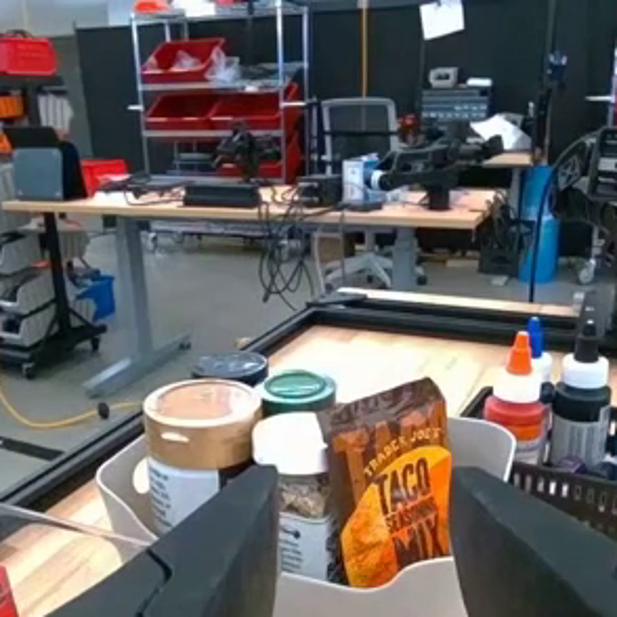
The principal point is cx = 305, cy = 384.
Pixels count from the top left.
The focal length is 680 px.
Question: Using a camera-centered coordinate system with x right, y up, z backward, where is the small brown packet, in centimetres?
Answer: (3.7, -2.2, -31.0)

